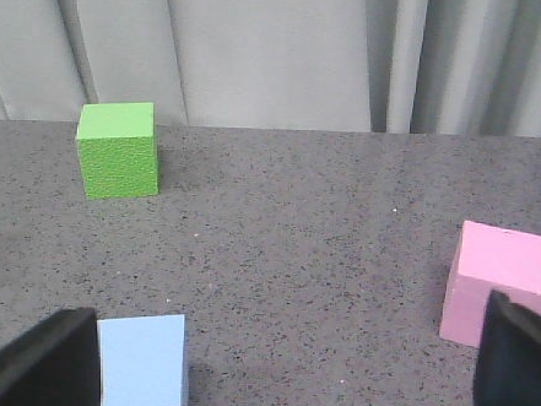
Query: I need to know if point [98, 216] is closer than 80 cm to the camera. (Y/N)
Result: Y
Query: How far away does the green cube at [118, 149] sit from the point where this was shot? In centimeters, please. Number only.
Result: 50
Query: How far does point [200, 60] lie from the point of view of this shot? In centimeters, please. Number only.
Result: 61
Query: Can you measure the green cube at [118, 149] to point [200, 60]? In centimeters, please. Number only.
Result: 16
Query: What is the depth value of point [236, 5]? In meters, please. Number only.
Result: 0.58
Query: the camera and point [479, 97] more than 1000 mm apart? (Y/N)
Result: N
